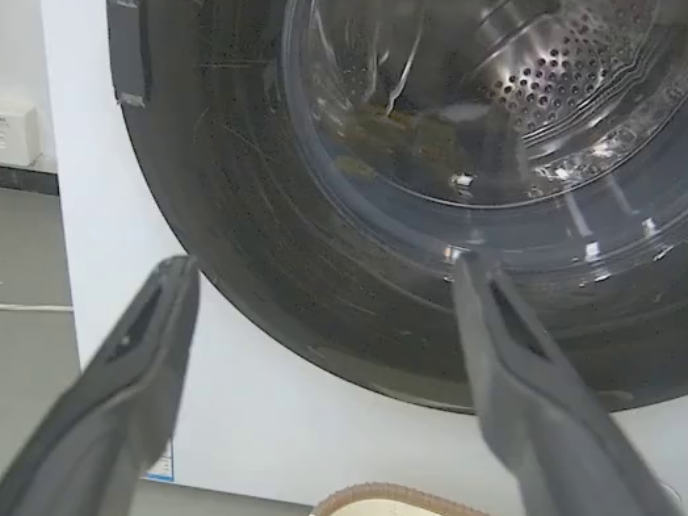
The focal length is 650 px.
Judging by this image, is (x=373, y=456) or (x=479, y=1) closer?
(x=479, y=1)

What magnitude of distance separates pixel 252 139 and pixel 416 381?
20.6 cm

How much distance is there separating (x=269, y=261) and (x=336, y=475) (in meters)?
0.266

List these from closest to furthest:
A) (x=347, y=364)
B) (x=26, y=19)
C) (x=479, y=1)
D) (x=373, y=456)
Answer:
(x=479, y=1) → (x=347, y=364) → (x=373, y=456) → (x=26, y=19)

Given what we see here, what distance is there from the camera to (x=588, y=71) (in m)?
0.418

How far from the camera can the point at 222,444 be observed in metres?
0.595

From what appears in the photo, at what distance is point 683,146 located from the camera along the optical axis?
430 mm

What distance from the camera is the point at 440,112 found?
0.442 m

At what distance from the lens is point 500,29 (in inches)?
16.08

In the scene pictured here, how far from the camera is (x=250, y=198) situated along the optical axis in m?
0.420

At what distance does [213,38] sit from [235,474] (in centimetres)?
42.0

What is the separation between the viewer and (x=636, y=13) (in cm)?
39.4

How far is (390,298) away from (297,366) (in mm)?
128

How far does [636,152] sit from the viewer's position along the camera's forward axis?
44.2 cm

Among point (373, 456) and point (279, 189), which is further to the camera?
point (373, 456)

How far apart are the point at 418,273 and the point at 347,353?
0.251 ft

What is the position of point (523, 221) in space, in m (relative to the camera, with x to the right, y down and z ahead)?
(0.131, -0.027, 0.472)

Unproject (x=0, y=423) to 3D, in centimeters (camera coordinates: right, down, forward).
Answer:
(-38.3, 18.5, 70.9)

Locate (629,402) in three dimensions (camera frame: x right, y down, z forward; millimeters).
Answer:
(196, 100, 446)

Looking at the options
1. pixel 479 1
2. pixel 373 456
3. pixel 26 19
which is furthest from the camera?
pixel 26 19

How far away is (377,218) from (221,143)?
0.127 metres

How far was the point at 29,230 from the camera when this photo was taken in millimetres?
1032

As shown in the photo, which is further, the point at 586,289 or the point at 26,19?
the point at 26,19
